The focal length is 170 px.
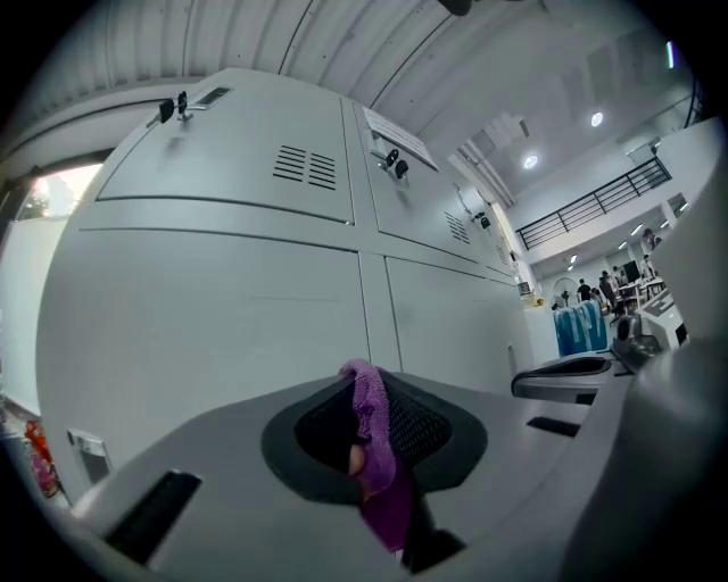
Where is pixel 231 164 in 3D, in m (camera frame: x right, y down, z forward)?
(-0.123, -0.116, 0.112)

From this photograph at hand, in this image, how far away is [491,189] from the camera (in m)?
4.731

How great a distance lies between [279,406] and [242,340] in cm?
4.9

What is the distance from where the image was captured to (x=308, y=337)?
0.366ft

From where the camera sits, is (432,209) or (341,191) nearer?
(341,191)

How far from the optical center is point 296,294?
0.380ft

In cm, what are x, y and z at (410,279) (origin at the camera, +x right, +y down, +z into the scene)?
(4.8, -1.2, 18.2)

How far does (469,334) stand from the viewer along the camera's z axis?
0.710 feet

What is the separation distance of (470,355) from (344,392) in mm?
198

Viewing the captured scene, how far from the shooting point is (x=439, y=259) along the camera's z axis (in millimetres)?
228

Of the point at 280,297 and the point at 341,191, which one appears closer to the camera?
the point at 280,297

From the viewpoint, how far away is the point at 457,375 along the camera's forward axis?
179 mm

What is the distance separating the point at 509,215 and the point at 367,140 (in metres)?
8.166

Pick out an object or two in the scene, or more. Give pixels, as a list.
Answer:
- cloth (374, 454)

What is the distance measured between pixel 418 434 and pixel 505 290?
0.466 m

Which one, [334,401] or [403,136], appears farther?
[403,136]

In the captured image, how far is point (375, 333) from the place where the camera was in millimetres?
140

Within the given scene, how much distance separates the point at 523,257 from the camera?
4.504 metres
